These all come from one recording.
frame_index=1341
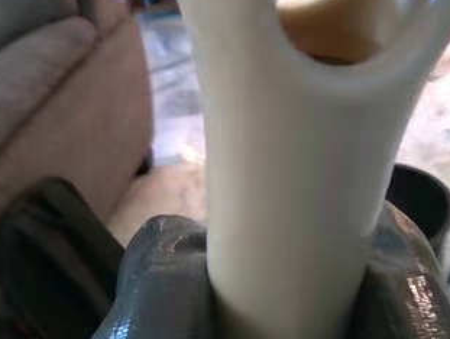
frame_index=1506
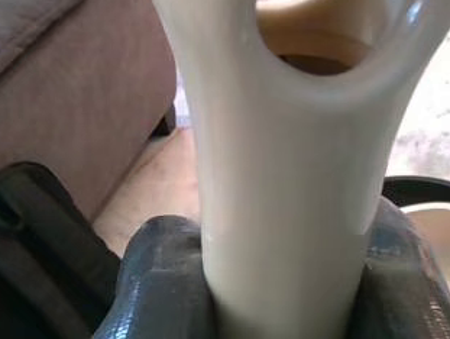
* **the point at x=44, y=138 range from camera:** 40.0 inches
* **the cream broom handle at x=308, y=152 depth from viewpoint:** 2.6 inches
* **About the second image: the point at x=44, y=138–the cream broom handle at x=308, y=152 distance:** 39.4 inches
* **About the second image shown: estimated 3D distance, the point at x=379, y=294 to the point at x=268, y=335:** 0.6 inches
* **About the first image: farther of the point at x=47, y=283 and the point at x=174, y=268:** The point at x=47, y=283
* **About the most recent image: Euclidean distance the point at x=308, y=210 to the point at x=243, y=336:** 0.9 inches
